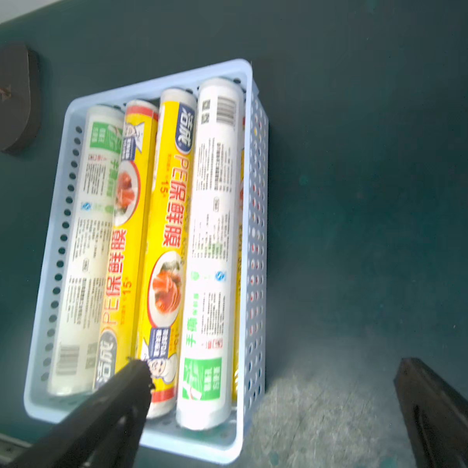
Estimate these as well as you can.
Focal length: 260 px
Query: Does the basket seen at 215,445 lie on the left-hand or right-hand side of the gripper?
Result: left
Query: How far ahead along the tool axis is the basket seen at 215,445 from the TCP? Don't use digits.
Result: five centimetres
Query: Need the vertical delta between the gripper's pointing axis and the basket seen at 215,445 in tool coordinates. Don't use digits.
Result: down by fifteen centimetres
